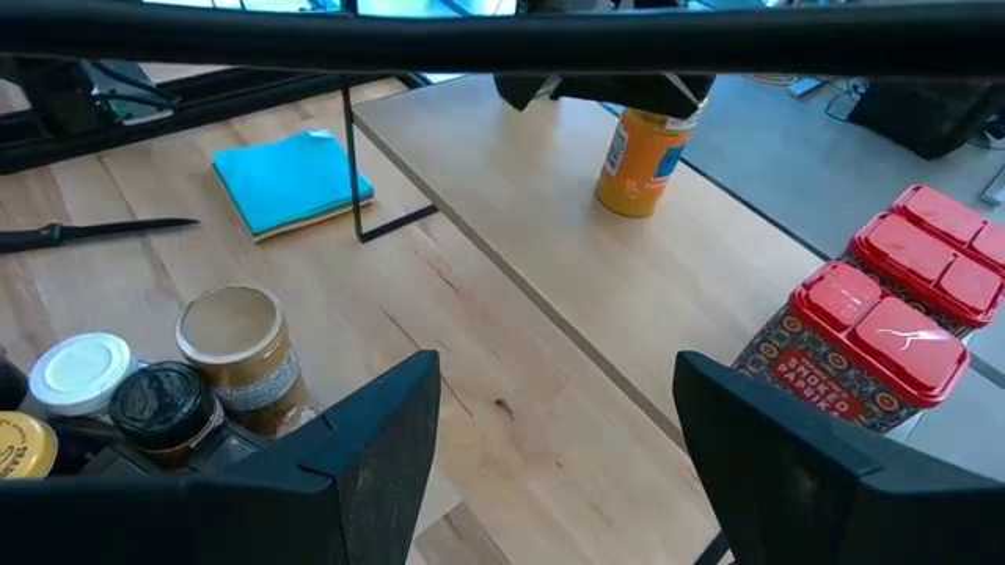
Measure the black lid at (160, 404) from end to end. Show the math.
Real size ≈ 4.8 cm
Endpoints: (138, 371), (185, 441)
Size in pixels = √((185 − 138)² + (441 − 371)²) = 84 px
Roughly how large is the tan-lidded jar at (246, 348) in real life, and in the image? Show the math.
Real size ≈ 9.9 cm
Endpoints: (204, 293), (293, 408)
Size in pixels = √((293 − 204)² + (408 − 293)²) = 145 px
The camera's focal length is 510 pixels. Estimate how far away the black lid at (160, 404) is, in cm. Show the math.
Depth = focal length × real size ÷ size in pixels = 510 × 4.8 ÷ 84 = 29.1 cm
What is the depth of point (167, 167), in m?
0.535
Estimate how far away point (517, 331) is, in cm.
46.6
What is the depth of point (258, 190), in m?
0.510
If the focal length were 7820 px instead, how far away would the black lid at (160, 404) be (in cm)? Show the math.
Depth = focal length × real size ÷ size in pixels = 7820 × 4.8 ÷ 84 = 446.9 cm
